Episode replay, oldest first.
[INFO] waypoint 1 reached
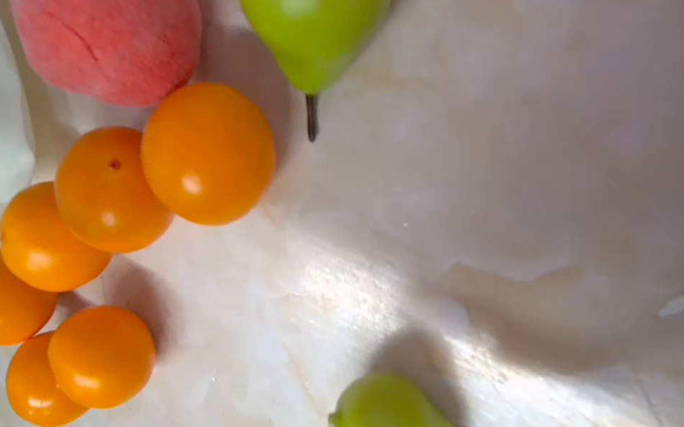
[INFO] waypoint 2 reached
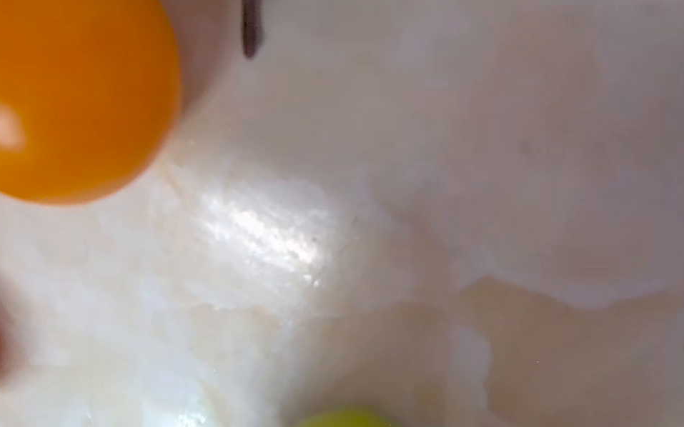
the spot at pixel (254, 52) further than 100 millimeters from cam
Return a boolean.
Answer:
False
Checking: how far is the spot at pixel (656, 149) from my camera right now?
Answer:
65 millimeters
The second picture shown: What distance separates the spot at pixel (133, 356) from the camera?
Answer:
100 millimeters
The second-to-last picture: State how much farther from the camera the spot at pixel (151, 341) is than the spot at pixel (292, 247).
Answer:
23 millimeters
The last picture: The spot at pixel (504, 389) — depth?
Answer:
81 millimeters
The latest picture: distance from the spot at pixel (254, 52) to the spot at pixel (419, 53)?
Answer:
24 millimeters
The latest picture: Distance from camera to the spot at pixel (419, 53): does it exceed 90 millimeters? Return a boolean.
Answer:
False
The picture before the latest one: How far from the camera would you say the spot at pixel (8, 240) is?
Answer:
143 millimeters
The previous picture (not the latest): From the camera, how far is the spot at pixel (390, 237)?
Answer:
126 millimeters
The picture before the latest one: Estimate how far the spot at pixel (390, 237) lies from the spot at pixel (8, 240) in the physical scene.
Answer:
114 millimeters
